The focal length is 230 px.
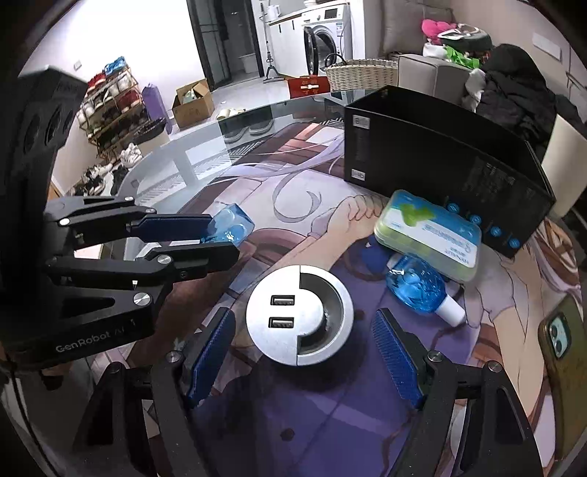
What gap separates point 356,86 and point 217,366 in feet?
3.842

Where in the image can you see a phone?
[561, 352]

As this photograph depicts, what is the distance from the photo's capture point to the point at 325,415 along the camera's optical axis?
0.319 feet

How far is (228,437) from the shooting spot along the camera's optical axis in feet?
0.298

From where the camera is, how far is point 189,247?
106 millimetres

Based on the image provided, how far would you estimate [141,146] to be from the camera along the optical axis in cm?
101.9

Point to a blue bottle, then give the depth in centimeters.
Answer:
[418,288], 12.5 centimeters

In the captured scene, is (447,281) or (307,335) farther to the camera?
(447,281)

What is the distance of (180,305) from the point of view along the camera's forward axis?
0.465ft

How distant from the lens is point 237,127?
354 millimetres

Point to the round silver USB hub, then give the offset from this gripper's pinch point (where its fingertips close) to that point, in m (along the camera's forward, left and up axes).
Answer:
(299, 316), offset (-0.016, 0.003, 0.005)

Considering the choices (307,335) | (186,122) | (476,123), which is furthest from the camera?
(186,122)

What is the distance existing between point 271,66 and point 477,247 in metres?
3.122

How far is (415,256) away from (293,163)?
0.508ft

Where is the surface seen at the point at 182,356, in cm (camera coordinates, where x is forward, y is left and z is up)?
(6.9, 4.6, -3.8)

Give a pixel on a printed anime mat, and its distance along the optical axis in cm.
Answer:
(330,433), 9.1 cm

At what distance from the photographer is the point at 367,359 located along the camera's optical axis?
0.113 m

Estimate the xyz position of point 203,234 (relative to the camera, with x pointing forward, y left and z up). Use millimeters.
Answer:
(141, 68, 14)

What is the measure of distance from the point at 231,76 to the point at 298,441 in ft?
12.157

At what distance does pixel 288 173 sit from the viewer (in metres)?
0.213

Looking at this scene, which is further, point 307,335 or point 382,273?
point 382,273
